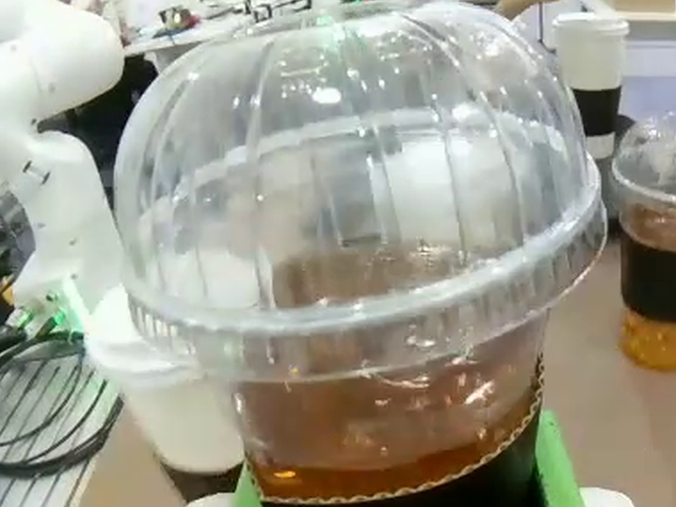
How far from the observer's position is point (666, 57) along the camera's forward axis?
4.063 meters

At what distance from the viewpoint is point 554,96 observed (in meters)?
0.081

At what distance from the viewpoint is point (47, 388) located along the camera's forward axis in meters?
0.746

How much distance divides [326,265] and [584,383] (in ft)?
1.301

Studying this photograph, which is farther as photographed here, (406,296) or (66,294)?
(66,294)

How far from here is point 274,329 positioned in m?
0.074

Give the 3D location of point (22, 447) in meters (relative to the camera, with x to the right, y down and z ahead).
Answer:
(-0.367, 0.216, 0.657)

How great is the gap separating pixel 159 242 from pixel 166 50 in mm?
2446

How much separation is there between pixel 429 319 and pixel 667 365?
0.407 m

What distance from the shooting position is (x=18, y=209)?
3.320m

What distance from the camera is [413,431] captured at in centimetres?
8.5

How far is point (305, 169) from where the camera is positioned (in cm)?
7.4

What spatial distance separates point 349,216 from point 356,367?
0.017 metres

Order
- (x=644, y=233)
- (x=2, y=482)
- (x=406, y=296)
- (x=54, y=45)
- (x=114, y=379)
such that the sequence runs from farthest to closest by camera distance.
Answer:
(x=54, y=45) → (x=2, y=482) → (x=644, y=233) → (x=114, y=379) → (x=406, y=296)

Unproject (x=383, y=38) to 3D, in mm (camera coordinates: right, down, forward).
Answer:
(5, -27, 77)

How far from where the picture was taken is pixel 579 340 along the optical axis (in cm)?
45.8

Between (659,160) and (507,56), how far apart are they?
12.17 inches

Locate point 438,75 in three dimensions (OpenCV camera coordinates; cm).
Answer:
(1.2, -2.1, 7.5)

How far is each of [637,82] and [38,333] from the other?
13.583 ft

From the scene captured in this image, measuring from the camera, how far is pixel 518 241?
0.246 feet

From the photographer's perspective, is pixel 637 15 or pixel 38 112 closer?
pixel 38 112

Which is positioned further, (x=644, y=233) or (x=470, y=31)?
(x=644, y=233)

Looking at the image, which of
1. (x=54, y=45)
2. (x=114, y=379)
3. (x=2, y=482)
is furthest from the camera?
(x=54, y=45)
